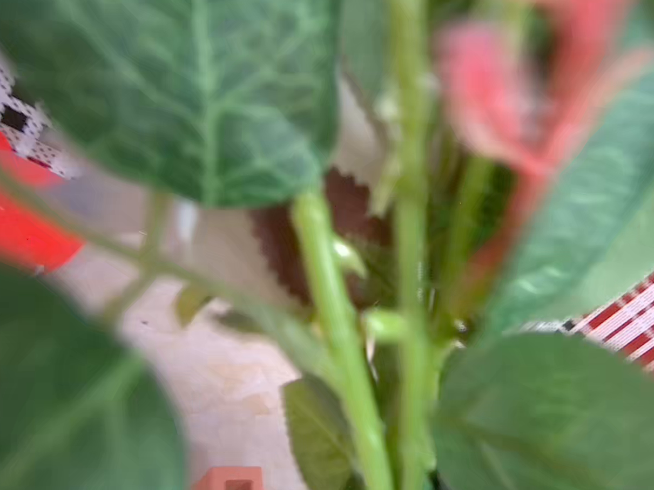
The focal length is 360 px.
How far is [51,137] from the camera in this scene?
497 mm

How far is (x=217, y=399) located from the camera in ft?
1.337

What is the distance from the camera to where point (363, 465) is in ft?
0.232

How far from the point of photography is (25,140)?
495 mm

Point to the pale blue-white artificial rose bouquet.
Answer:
(408, 231)

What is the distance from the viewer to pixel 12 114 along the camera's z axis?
18.83 inches
